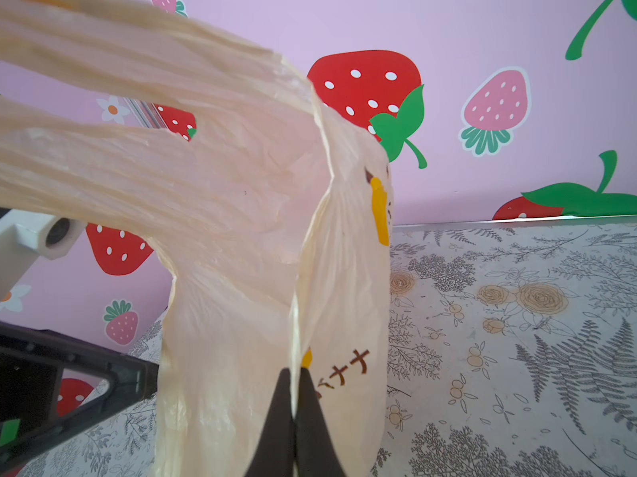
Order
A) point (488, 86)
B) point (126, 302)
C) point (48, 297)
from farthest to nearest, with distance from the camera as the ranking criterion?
point (126, 302)
point (48, 297)
point (488, 86)

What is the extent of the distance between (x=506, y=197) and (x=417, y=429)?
1.058ft

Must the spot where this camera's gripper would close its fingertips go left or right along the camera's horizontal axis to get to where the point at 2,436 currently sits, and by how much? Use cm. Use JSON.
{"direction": "left", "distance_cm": 14.1}

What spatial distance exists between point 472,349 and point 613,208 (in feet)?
0.87

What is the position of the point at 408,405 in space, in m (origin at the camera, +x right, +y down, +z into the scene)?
(0.086, 0.152, 0.273)

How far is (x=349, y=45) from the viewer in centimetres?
37.4

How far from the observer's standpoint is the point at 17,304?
0.43m

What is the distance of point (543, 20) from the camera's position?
292mm

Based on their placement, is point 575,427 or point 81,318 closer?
point 575,427

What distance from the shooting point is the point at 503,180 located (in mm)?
398

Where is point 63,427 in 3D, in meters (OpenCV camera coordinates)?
(-0.125, 0.087, 0.122)

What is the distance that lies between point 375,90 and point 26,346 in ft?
1.44

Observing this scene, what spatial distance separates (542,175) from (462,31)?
0.20 metres

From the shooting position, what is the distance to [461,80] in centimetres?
34.9

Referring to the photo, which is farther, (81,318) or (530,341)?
(81,318)

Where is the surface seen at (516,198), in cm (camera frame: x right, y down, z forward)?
(27.8, -5.4, 40.4)

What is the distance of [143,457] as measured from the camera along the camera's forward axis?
332 mm

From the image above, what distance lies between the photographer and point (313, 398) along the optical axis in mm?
78

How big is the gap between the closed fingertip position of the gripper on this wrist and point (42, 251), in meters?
0.16

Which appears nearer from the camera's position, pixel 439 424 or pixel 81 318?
pixel 439 424

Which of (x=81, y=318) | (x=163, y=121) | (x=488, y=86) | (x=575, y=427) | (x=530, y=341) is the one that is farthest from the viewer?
(x=163, y=121)

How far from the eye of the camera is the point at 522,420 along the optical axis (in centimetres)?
23.7

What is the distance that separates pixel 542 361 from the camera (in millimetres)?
262

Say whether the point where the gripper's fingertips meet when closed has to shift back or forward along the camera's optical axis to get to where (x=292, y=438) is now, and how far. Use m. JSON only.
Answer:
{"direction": "back", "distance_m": 0.029}

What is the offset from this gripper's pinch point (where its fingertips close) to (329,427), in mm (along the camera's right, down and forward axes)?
(13, 30, 27)

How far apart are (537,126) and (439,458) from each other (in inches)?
14.13

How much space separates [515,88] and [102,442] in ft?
2.33
